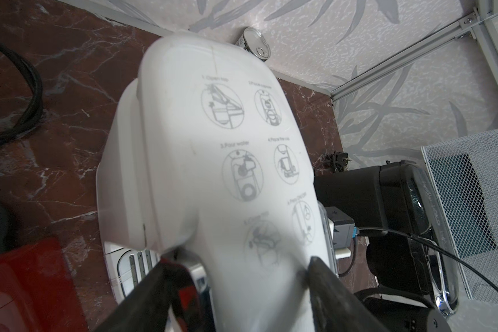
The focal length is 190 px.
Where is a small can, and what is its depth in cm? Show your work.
Pixel: (251, 41)
Endpoints: (242, 34), (270, 51)
Span in pixels = √((270 − 242)² + (51 − 34)²) = 33 px
True span ≈ 7.5 cm
Distance = focal length × true span ÷ span in pixels = 190 × 7.5 ÷ 33 = 43.2 cm
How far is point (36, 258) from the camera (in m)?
0.196
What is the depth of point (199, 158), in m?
0.078
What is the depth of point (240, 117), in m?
0.099
